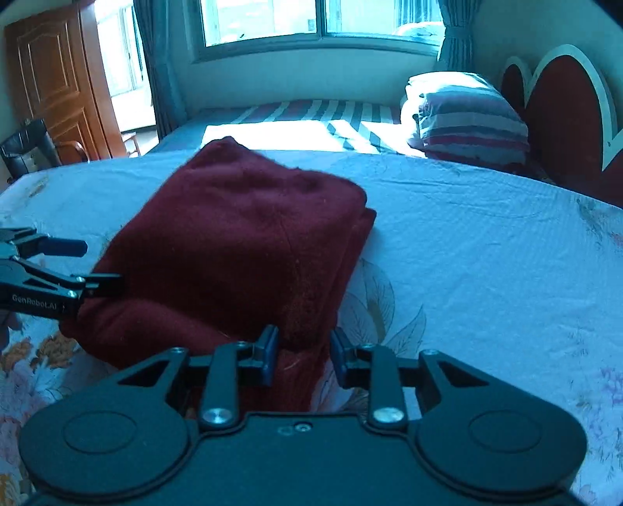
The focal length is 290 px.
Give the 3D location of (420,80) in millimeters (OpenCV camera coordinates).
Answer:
(592, -937, 1171)

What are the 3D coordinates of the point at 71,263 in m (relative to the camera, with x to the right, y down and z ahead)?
(-0.301, -0.002, 0.287)

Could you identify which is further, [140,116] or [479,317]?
[140,116]

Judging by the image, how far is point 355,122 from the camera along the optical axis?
4.392 ft

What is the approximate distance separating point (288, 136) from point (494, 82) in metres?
1.35

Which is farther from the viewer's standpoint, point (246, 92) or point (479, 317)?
point (246, 92)

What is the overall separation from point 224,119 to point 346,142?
33.20 inches

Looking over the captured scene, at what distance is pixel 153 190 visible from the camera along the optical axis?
15.53 inches

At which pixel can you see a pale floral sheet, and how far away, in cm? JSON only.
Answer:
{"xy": [487, 253], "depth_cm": 25.6}

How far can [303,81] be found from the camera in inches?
62.51

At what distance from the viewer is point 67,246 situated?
232 millimetres

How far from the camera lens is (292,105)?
161.9 cm

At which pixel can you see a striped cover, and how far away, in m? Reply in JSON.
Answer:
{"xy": [312, 113], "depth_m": 1.482}

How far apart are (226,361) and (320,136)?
49.83 inches

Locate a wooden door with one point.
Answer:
(58, 78)

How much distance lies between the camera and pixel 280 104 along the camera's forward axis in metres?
1.66

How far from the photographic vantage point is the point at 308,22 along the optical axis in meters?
1.41

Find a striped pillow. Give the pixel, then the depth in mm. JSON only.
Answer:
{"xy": [473, 117], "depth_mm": 887}

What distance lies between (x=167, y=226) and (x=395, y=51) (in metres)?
1.81

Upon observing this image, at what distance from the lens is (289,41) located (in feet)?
4.72

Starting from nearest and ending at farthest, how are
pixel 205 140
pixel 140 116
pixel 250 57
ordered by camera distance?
pixel 205 140, pixel 250 57, pixel 140 116

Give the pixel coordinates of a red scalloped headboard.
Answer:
(565, 105)
